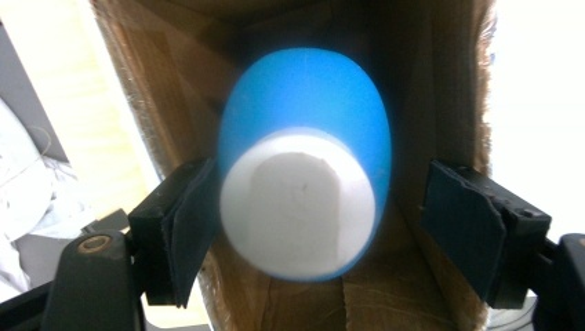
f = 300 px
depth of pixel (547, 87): 22.7 cm.
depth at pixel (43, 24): 25.6 cm.
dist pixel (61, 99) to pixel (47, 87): 1.5 cm.
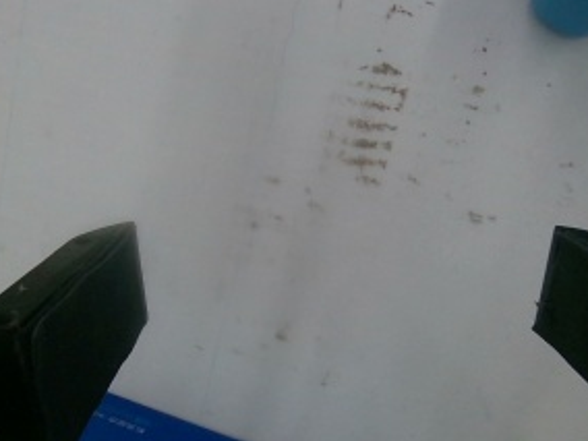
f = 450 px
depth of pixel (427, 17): 26.3 cm.
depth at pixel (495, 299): 27.5 cm.
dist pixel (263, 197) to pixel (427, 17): 14.5 cm.
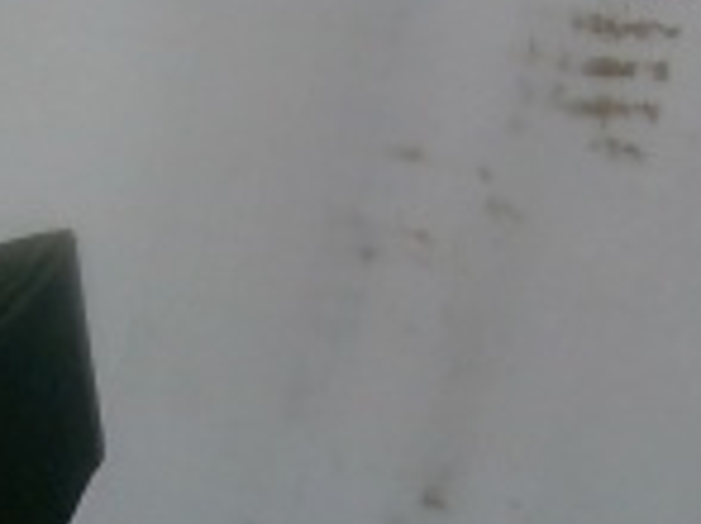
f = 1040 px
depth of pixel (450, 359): 30.2 cm.
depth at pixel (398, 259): 30.2 cm.
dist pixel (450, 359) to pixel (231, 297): 6.9 cm.
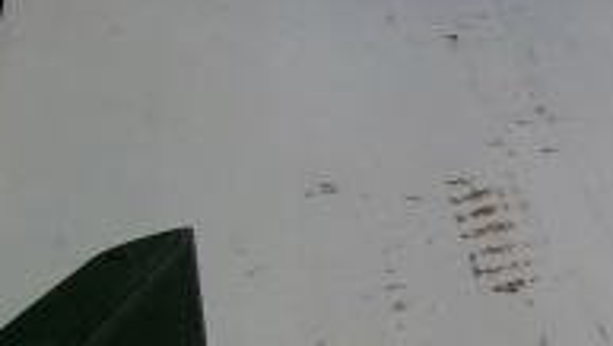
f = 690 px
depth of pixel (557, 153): 36.9 cm.
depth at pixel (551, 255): 32.6 cm.
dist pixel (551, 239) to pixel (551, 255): 1.0 cm.
